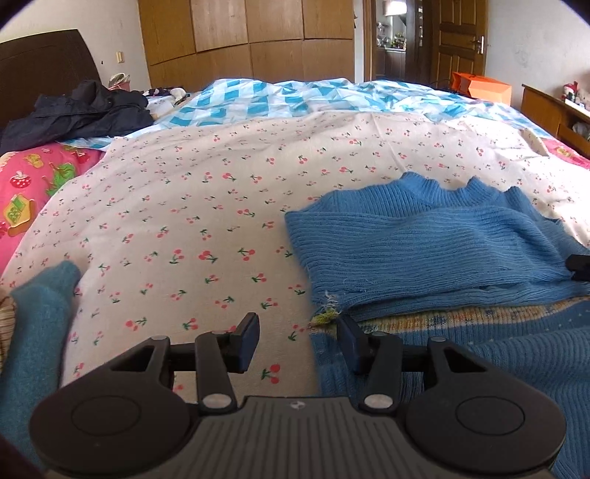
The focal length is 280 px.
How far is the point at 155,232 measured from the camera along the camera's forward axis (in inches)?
10.12

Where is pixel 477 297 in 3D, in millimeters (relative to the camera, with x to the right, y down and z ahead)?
(131, 30, 166)

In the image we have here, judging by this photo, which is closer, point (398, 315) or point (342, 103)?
point (398, 315)

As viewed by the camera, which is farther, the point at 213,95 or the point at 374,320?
the point at 213,95

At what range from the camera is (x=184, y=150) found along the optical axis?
432 millimetres

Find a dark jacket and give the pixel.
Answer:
[79,111]

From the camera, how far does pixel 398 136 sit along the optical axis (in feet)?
1.383

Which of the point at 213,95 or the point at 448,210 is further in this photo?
the point at 213,95

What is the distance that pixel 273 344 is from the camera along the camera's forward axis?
6.79 inches

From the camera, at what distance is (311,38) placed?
1.610 meters

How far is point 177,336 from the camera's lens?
17.3 cm

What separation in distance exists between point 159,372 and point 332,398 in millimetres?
50

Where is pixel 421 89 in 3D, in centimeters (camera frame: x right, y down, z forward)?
(54.7, -73.2, 95.1)

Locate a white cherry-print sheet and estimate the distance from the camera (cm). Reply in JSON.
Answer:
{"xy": [207, 206], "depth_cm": 29.0}

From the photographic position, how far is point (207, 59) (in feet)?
5.327

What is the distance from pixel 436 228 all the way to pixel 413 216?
26 mm

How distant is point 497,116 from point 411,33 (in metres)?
3.763

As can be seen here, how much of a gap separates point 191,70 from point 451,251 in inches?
89.02

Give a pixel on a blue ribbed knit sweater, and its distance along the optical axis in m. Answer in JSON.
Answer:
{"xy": [424, 251], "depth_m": 0.203}

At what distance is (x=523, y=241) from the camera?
7.87 inches
